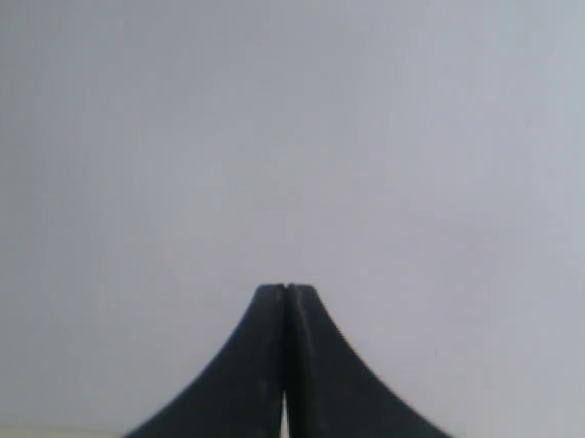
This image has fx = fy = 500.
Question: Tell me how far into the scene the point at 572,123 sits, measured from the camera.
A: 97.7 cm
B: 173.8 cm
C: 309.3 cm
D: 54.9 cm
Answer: D

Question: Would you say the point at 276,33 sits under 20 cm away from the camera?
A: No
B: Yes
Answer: A

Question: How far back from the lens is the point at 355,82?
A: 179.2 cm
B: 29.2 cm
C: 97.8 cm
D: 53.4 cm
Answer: D

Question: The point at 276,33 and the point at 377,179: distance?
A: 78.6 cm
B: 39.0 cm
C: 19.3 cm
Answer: C

